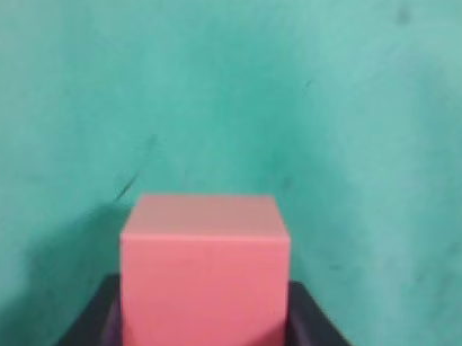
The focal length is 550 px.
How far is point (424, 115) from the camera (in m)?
0.156
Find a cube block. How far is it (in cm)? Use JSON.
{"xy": [206, 258], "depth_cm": 10.6}
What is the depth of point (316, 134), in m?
0.156
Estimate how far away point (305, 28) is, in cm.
15.4
